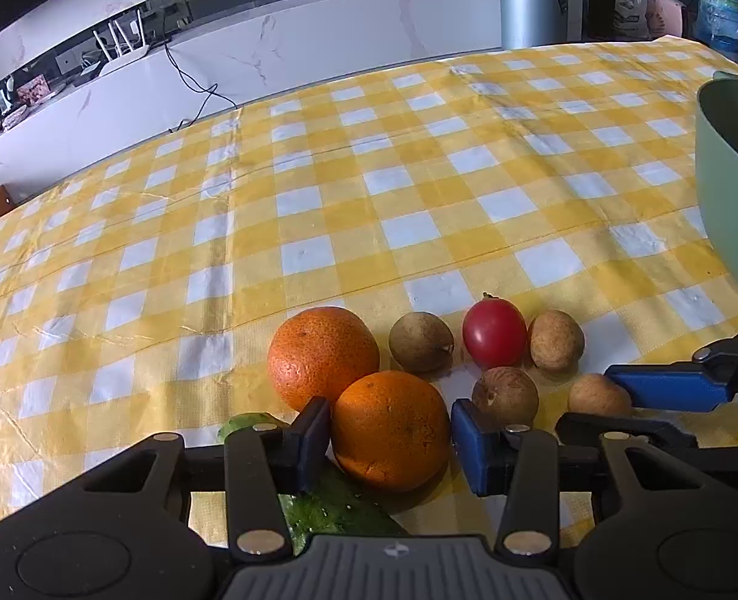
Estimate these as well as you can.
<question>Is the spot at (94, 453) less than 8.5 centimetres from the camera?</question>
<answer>No.</answer>
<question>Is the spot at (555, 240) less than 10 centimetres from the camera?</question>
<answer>No.</answer>
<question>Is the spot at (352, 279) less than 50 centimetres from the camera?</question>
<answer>Yes.</answer>
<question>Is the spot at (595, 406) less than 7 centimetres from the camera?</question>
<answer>No.</answer>
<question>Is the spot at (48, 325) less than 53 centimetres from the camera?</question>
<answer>Yes.</answer>
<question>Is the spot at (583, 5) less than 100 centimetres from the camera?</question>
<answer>No.</answer>
